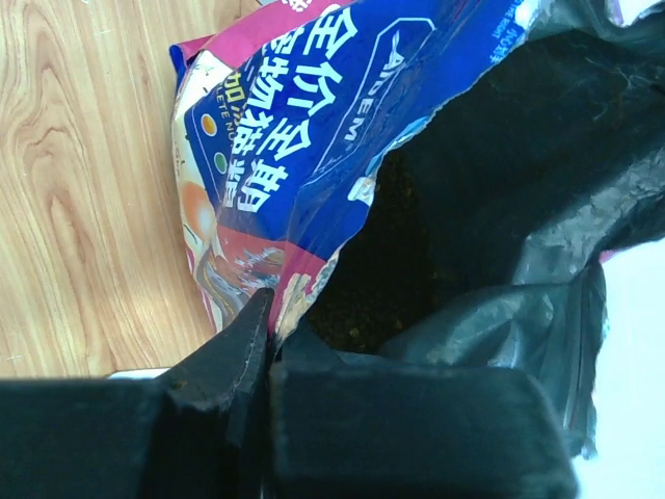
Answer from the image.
[request] I need to know: is the point at (619,438) nearer the camera than the point at (118,265) is?
(A) No
(B) Yes
[reply] (A) No
[request] What margin of depth does the point at (96,307) have over the point at (4,156)?
(A) 3.9 centimetres
(B) 2.3 centimetres
[reply] (A) 3.9 centimetres
[request] Looking at this photo, what's the depth of the point at (6,115)?
(A) 14.5 centimetres
(B) 25.1 centimetres
[reply] (B) 25.1 centimetres
[request] Range to the point at (140,94)?
(A) 18.4 centimetres
(B) 6.2 centimetres
(C) 31.8 centimetres
(D) 10.6 centimetres
[reply] (C) 31.8 centimetres
[request] How far apart are the point at (96,307) and the point at (118,265) in real space, point to point?
(A) 1.5 centimetres
(B) 3.2 centimetres
[reply] (B) 3.2 centimetres
